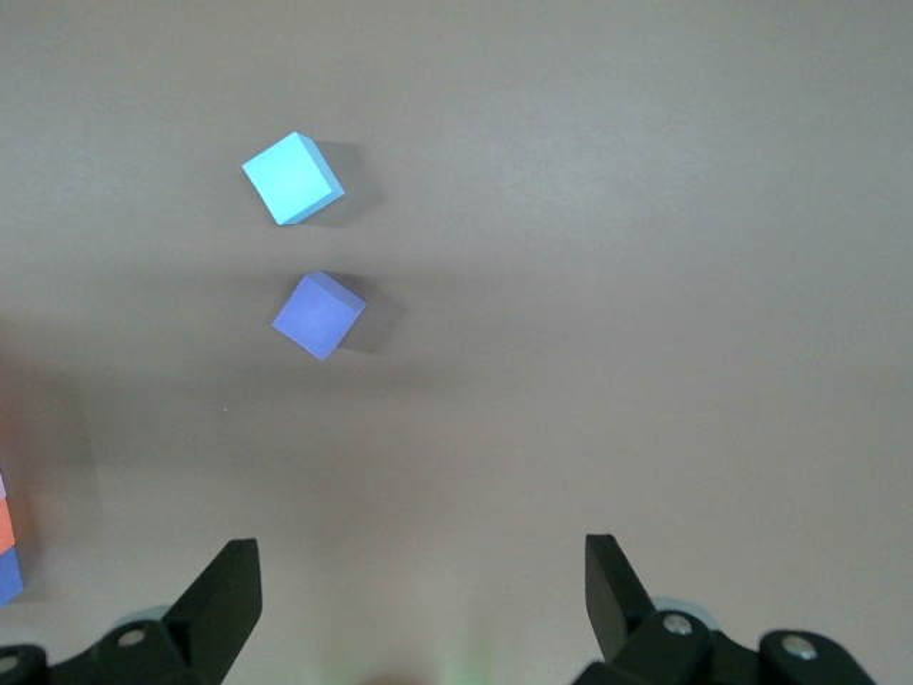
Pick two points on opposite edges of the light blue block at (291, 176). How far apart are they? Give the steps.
True size ≈ 6.7 cm
Opposite edges: (272, 145), (313, 212)
Size in pixels = √((313 - 272)² + (212 - 145)²) = 79 px
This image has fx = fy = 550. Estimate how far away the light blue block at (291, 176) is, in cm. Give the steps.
Distance = focal length × true size / size in pixels = 550 × 6.7 / 79 = 46.6 cm
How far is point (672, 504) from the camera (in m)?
0.626
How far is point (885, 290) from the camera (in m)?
0.565
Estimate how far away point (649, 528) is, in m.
0.634
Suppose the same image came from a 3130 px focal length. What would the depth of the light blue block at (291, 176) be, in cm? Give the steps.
Distance = focal length × true size / size in pixels = 3130 × 6.7 / 79 = 265.5 cm
